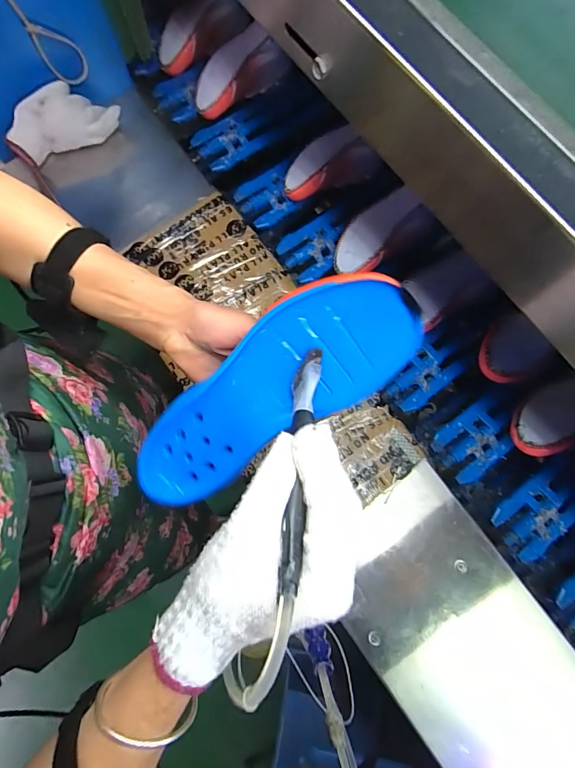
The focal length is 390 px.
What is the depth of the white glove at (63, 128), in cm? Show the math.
Opposite edges: (7, 145), (116, 105)
Physical span ≈ 20.0 cm
Apparent span = sqrt((116 - 7)^2 + (145 - 105)^2) = 116 px
Depth = focal length * physical span / apparent span = 390 * 20.0 / 116 = 67.2 cm
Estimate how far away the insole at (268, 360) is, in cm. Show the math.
Opposite edges: (136, 469), (413, 299)
Physical span ≈ 25.5 cm
Apparent span = sqrt((413 - 136)^2 + (469 - 299)^2) = 325 px
Depth = focal length * physical span / apparent span = 390 * 25.5 / 325 = 30.6 cm
